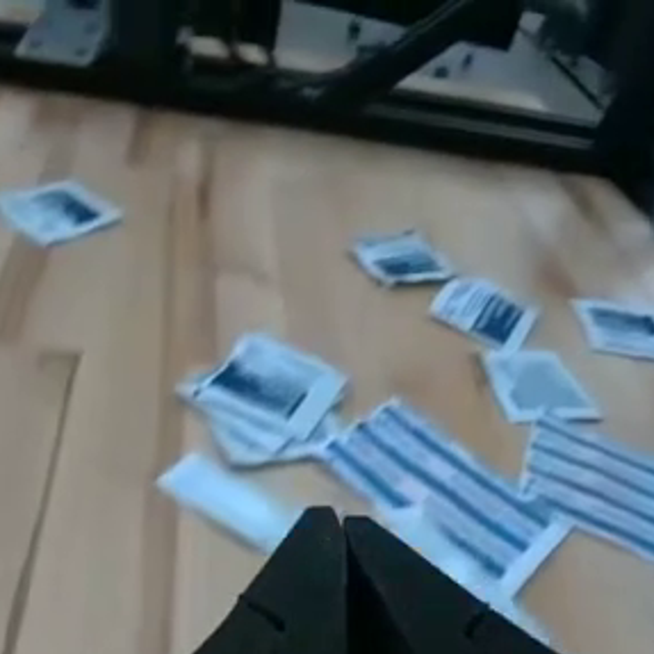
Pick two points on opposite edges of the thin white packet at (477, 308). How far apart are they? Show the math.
Real span ≈ 4.9 cm
Edges: (441, 290), (526, 333)
Span in pixels = √((526 - 441)² + (333 - 290)²) = 95 px
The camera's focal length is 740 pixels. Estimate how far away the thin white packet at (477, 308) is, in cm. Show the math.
Depth = focal length · real span / span in pixels = 740 · 4.9 / 95 = 38.2 cm
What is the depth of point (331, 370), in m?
0.320
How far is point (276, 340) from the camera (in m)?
0.335
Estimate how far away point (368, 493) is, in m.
0.275
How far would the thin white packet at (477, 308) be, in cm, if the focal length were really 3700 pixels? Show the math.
Depth = focal length · real span / span in pixels = 3700 · 4.9 / 95 = 190.8 cm
